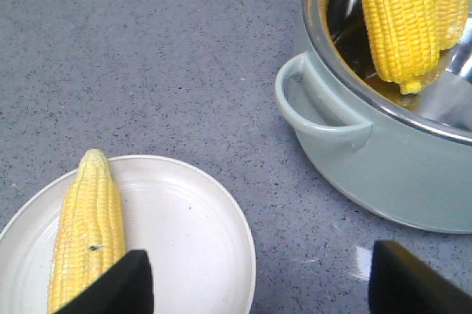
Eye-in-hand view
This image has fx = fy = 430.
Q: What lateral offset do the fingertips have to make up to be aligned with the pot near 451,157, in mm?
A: right: 113 mm
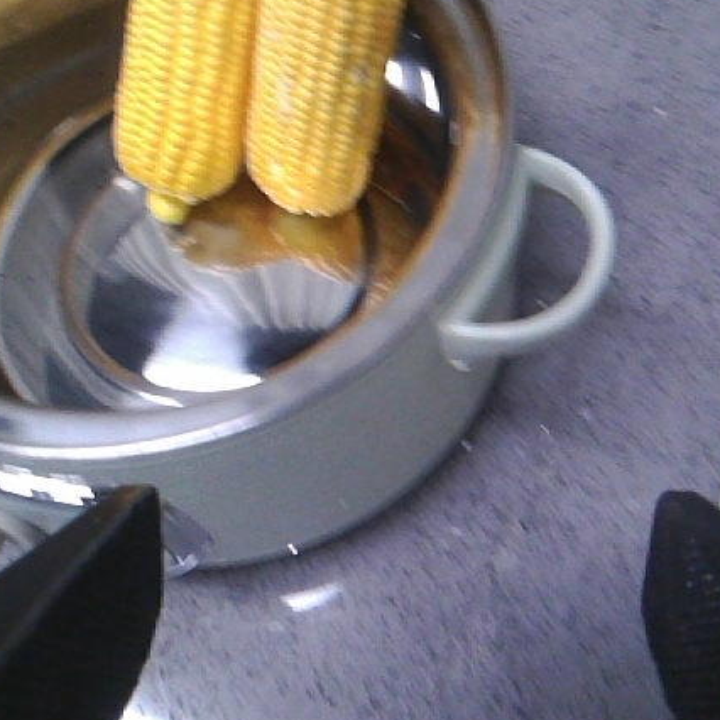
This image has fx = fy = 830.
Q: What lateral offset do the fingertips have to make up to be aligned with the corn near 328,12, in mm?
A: left: 28 mm
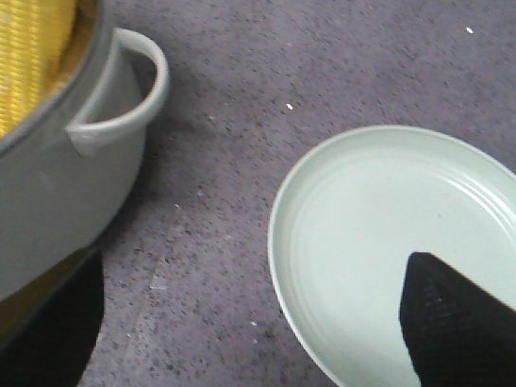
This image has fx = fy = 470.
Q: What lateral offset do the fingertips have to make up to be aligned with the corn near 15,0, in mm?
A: left: 113 mm
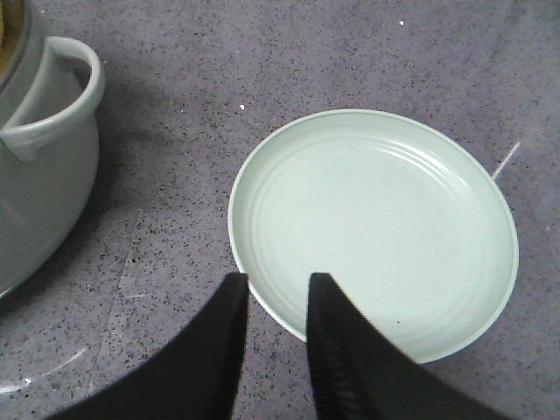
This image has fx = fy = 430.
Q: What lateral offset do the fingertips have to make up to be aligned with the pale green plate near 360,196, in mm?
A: right: 61 mm
